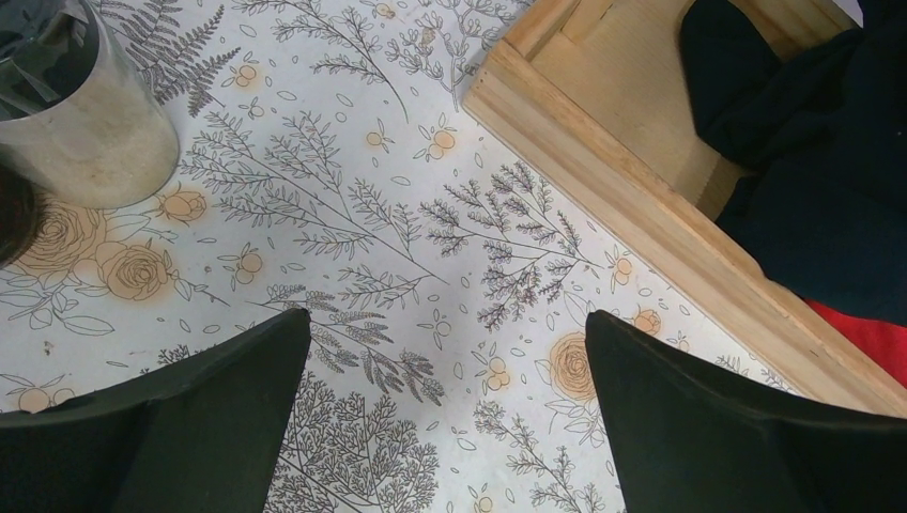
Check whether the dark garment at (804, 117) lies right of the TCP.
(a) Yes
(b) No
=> a
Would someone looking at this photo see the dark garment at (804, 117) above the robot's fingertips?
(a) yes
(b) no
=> a
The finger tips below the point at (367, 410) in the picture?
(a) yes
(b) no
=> b
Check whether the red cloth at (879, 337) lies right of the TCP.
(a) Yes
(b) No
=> a
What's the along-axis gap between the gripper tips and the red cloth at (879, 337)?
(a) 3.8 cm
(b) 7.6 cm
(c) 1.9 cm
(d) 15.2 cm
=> b
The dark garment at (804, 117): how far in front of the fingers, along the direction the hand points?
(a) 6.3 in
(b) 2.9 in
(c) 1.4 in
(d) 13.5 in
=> a
